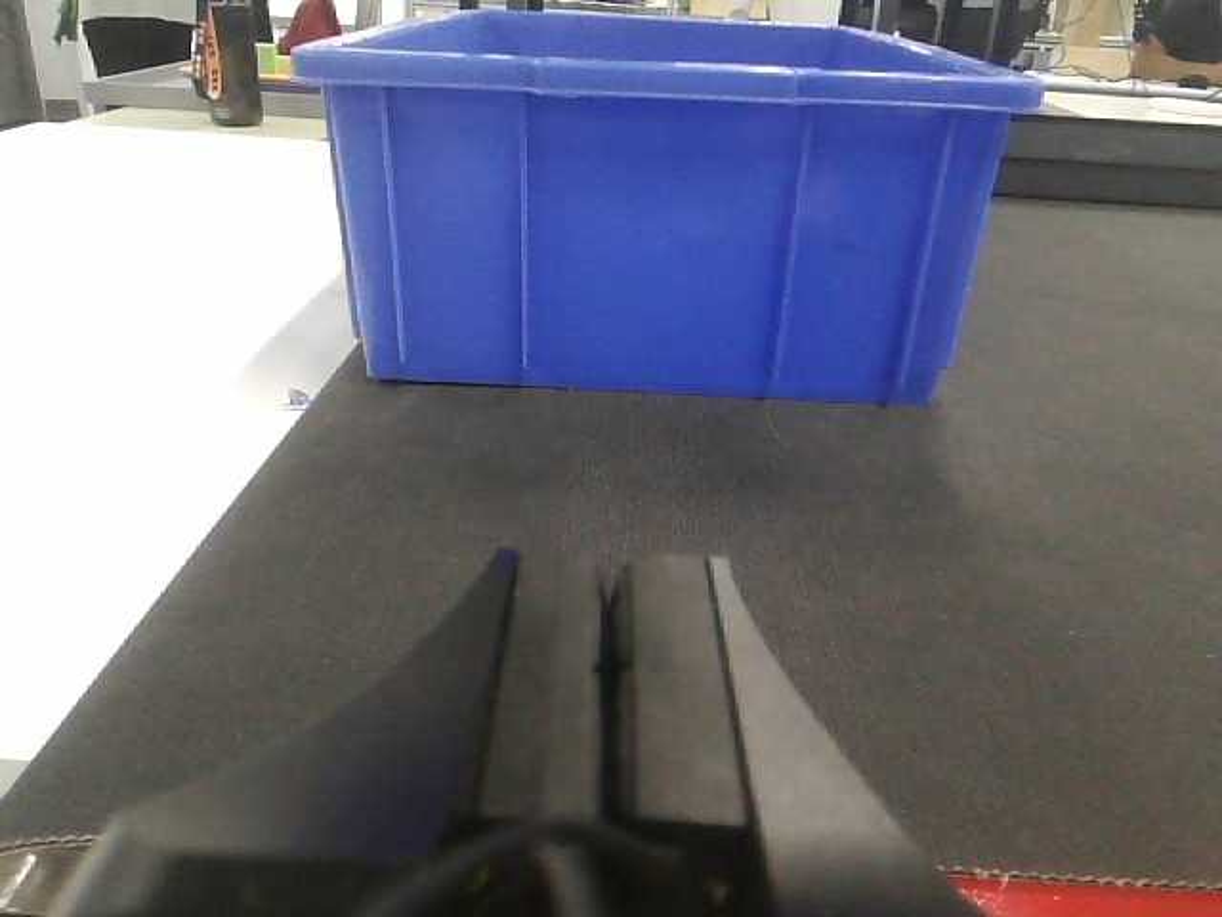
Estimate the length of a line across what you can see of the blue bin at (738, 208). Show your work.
Actual span ≈ 32.5 cm
Edges: (334, 189), (986, 220)
Apparent span = √((986 − 334)² + (220 − 189)²) = 653 px
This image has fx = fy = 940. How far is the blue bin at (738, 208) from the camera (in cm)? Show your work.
Depth = focal length × actual span / apparent span = 940 × 32.5 / 653 = 46.8 cm
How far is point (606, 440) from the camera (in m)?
0.464
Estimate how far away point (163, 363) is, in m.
0.543
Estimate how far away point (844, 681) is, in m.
0.312
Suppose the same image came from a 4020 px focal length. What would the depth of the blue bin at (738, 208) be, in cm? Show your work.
Depth = focal length × actual span / apparent span = 4020 × 32.5 / 653 = 200.1 cm
